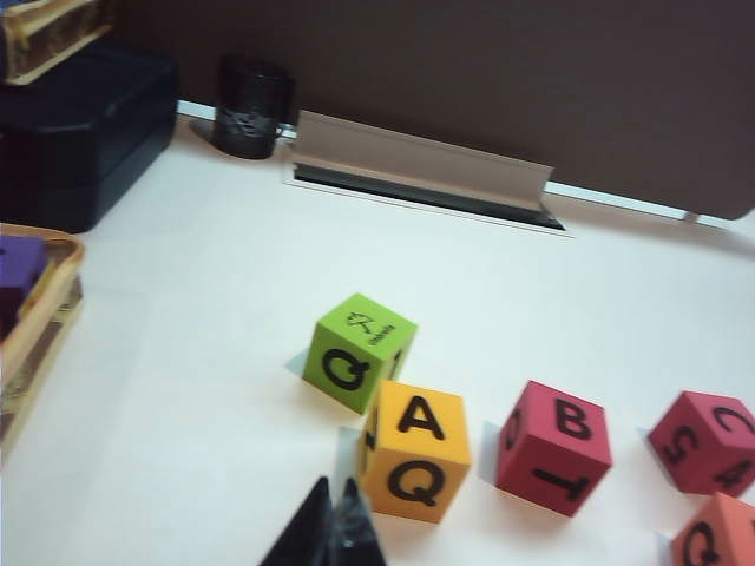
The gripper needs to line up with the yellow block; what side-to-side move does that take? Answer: 2.2 centimeters to the right
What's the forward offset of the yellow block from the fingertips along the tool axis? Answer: 13.2 centimeters
